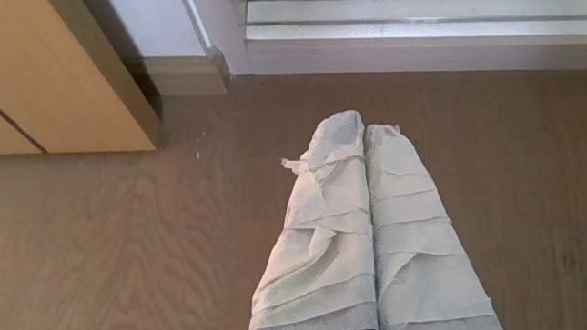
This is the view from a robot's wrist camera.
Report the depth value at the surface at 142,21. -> 69.1 cm
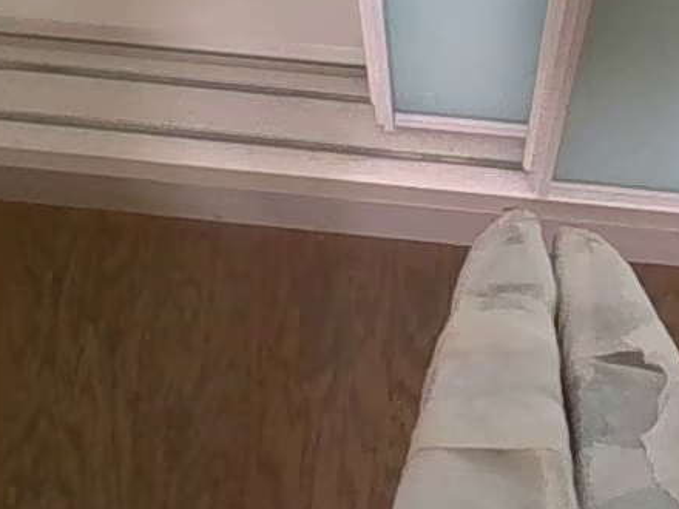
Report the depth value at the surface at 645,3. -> 46.2 cm
